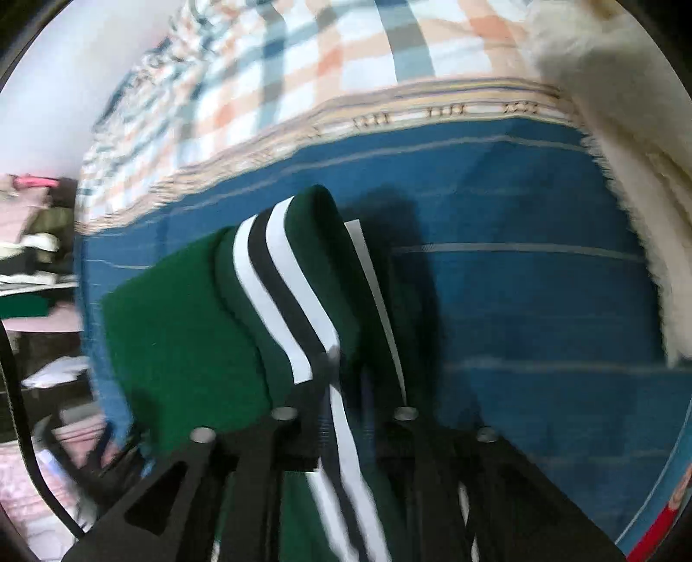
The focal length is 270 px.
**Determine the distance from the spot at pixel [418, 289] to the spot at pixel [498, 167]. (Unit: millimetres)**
91 mm.

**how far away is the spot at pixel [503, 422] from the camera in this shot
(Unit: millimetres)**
135 mm.

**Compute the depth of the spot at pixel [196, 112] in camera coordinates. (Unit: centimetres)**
26.0 cm.

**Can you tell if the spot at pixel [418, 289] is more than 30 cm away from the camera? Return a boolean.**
False

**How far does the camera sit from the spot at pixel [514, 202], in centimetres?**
12.4 cm.

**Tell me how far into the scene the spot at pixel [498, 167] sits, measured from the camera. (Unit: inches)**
5.0 in.

